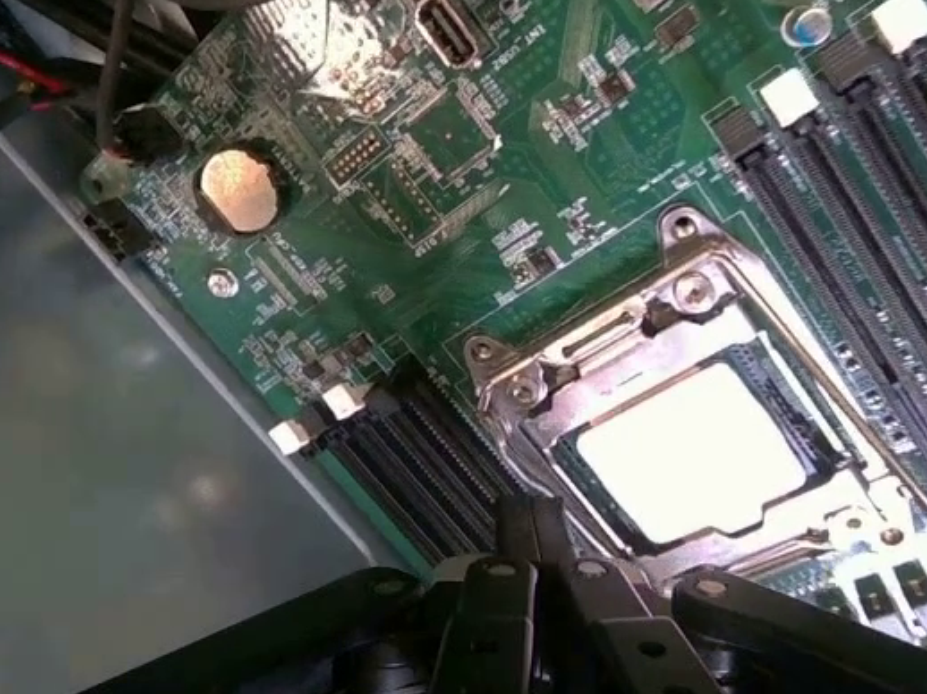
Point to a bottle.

Not in frame

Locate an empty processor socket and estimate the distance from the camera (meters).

Not in frame

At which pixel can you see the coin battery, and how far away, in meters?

(240, 192), 0.165 metres

